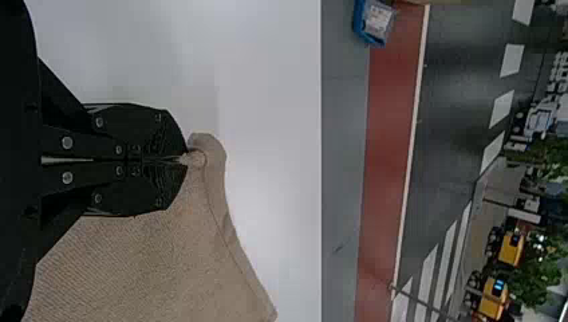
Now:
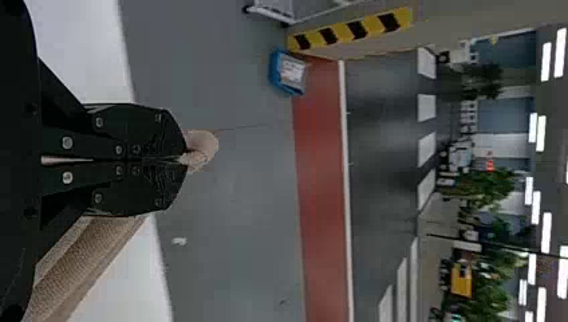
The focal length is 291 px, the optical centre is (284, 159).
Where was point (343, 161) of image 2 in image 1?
[412, 118]
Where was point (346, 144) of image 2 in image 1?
[418, 100]
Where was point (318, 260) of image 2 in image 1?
[374, 215]
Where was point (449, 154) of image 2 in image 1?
[527, 117]
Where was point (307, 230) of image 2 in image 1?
[368, 185]
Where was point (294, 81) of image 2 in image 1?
[378, 30]
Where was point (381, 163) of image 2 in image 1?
[449, 122]
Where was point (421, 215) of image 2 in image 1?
[481, 179]
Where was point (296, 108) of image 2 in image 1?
[374, 59]
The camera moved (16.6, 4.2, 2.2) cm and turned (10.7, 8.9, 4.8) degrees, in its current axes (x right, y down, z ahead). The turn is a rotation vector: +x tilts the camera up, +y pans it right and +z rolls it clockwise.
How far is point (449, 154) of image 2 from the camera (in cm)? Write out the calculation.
Match in image 1: (527, 117)
Lens distortion: small
Without the rotation = (527, 117) rotated by (-10.7, -8.9, -4.8) degrees = (454, 157)
Parallax in x = 454 - 449 = 5 px, too small to triangulate
Depth ≈ 816.7 cm
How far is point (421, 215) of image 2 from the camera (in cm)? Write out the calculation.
Match in image 1: (481, 179)
Lens distortion: small
Without the rotation = (481, 179) rotated by (-10.7, -8.9, -4.8) degrees = (428, 217)
Parallax in x = 428 - 421 = 7 px, too small to triangulate
Depth ≈ 599.2 cm
